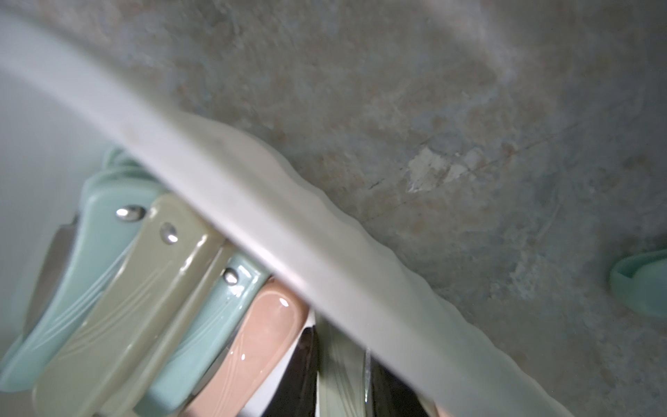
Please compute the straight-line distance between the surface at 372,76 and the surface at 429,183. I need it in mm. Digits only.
41
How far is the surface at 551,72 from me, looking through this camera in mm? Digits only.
78
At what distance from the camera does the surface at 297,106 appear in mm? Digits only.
84
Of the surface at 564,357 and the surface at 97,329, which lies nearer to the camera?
surface at 97,329
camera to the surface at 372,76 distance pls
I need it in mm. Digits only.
80
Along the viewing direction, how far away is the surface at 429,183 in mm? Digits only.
89
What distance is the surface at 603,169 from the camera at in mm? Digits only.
85
